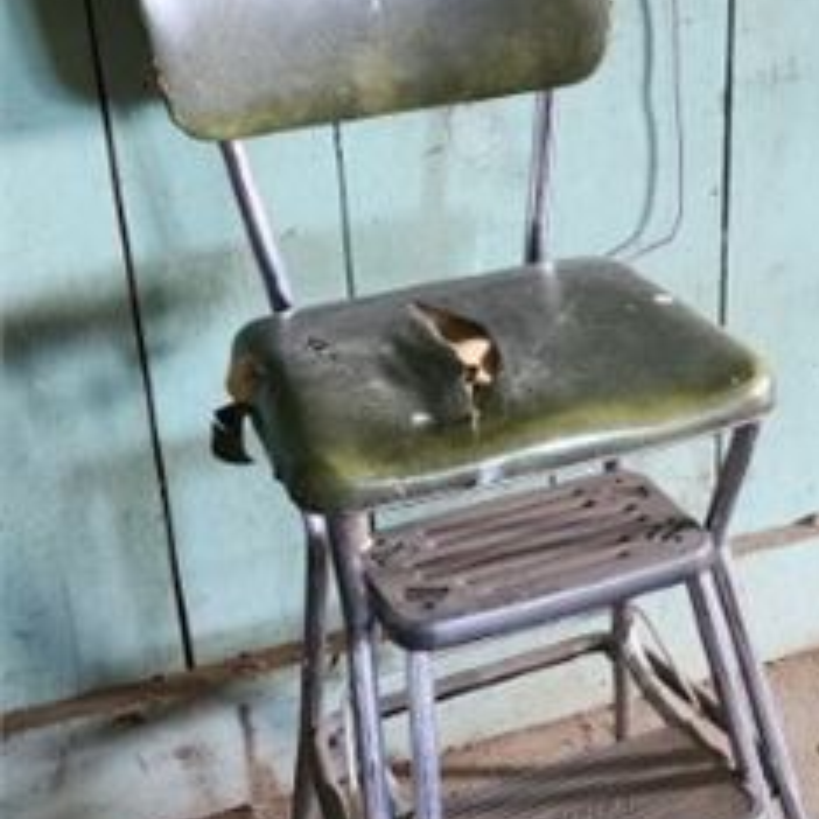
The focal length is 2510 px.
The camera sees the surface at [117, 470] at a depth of 2.06 metres.
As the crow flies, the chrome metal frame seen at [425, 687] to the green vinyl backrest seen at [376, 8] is 0.50 metres.
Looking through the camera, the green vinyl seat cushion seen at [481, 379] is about 1.75 metres away.
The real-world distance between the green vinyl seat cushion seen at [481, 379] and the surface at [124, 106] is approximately 0.40 metres.
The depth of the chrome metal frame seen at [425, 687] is 1.78 metres.
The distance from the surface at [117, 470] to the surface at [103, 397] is 0.07 metres.
